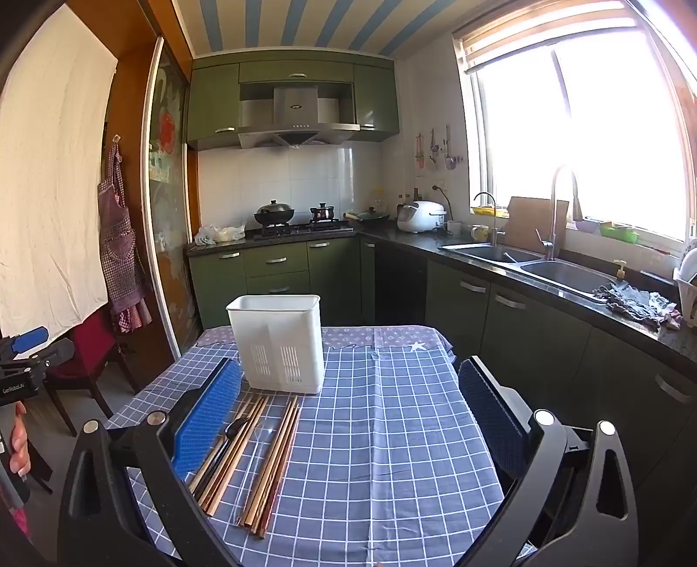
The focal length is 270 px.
So is the surface at (x=478, y=383) further from the camera than 20 centimetres, would you say? (yes/no) no
Figure out whether the surface at (x=421, y=513) or the surface at (x=161, y=158) is nearer the camera. surface at (x=421, y=513)
Which is further off, the surface at (x=128, y=343) or the surface at (x=360, y=278)? surface at (x=360, y=278)
please estimate depth for the surface at (x=390, y=199)
(Unit: cm) Number only. 234.7
From where this photo was taken, how far away is the surface at (x=122, y=308)? (Unit: cm) Number only. 102.4
Judging from the image, how far is the surface at (x=161, y=158) from the surface at (x=360, y=278)? (Unit: cm) Number only. 168.0
How far does the surface at (x=128, y=343) sit from the surface at (x=421, y=513)? (Unit: cm) Number only. 176.4
